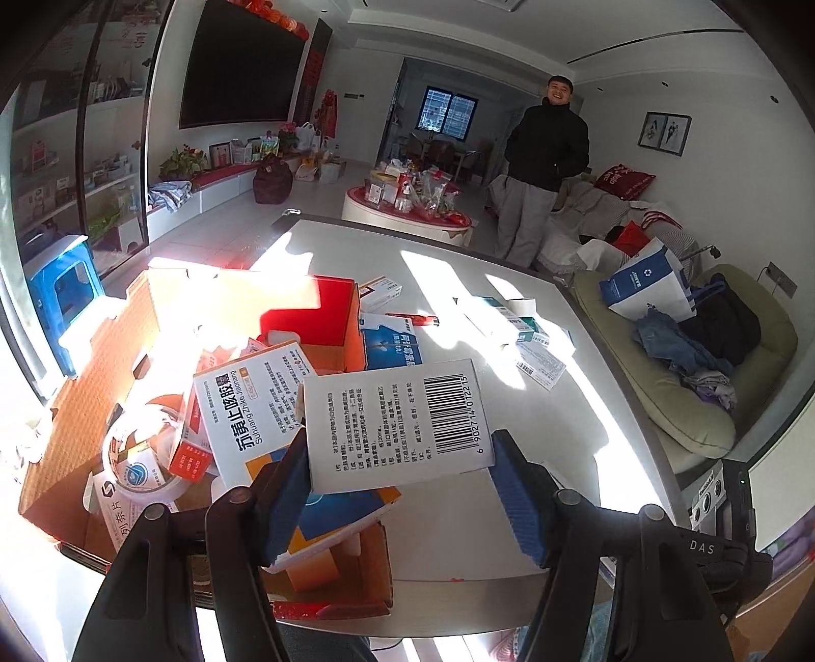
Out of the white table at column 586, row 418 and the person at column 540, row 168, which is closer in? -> Closer: the white table
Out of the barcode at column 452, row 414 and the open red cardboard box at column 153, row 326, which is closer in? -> Closer: the barcode
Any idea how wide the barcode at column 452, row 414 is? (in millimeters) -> Close to 14 mm.
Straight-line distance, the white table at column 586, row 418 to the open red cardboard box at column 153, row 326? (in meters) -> It's about 0.567 m.
